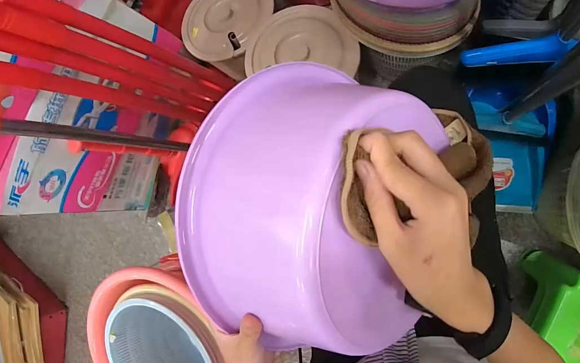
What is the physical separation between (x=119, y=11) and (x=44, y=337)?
3.637 ft

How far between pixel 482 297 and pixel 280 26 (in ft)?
1.950

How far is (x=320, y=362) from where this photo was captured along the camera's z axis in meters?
0.440

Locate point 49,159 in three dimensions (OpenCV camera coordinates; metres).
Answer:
(-0.463, -0.050, 0.542)

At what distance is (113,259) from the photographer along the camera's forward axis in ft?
3.382

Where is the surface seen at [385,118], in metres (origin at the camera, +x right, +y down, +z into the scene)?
(0.073, -0.049, 0.254)

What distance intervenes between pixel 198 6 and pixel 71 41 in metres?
0.437

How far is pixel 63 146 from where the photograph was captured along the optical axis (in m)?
0.556

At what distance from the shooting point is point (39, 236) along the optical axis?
1.148m

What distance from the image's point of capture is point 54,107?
0.492 meters

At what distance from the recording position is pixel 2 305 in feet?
2.583

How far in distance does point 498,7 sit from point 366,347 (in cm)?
65.5

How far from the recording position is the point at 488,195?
1.386 feet

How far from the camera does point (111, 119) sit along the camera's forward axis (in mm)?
650

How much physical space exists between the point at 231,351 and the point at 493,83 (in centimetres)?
80.5

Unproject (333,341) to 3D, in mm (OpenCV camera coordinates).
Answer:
(33, 123, 244)

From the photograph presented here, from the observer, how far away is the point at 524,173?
0.683m
